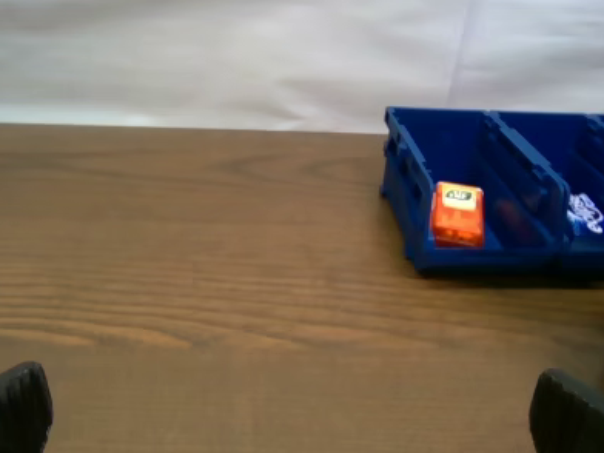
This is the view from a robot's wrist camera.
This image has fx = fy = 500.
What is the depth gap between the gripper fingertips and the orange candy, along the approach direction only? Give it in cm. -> approximately 29.3 centimetres
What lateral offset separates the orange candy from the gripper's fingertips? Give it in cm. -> 12.0 centimetres to the right
